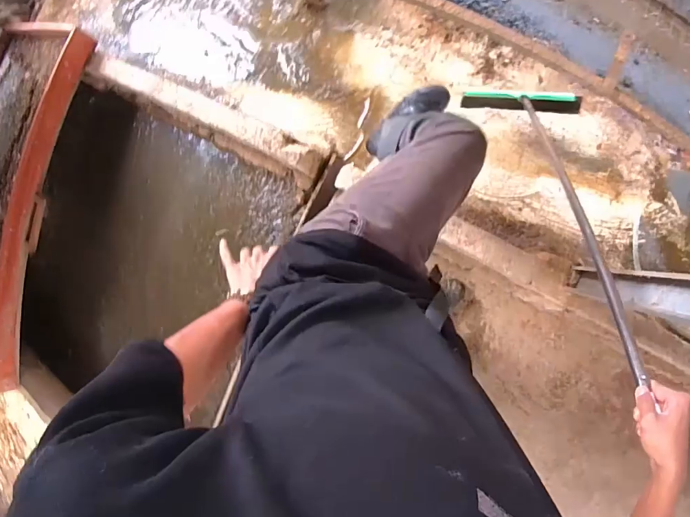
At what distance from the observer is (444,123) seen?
0.648 m

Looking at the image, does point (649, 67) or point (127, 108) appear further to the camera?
point (127, 108)

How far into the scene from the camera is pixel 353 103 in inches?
55.72

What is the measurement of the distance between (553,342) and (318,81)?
124.4 centimetres

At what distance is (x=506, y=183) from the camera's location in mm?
1314

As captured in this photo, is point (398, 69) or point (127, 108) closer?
point (398, 69)

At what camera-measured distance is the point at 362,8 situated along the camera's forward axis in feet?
4.614

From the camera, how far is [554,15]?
1.225 m

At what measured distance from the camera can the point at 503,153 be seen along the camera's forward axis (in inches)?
52.10

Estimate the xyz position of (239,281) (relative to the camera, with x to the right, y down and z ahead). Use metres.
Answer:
(-0.147, 0.030, 0.575)

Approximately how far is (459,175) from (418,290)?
21.3 cm

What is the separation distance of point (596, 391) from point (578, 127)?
94.3 centimetres

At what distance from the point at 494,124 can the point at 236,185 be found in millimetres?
937

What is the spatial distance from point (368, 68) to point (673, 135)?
104.1 cm

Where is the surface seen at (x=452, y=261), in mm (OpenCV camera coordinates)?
(340, 9, 1317)

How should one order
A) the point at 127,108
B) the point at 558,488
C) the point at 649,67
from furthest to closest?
the point at 127,108 → the point at 558,488 → the point at 649,67

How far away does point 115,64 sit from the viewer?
1.415 m

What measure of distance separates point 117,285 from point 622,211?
2099 millimetres

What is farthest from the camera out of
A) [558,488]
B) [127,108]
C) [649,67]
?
[127,108]

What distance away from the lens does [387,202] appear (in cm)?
51.5

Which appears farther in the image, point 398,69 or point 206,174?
point 206,174

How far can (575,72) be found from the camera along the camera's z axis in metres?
0.904

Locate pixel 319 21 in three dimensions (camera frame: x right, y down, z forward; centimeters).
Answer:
(-13.4, -91.1, 145.3)
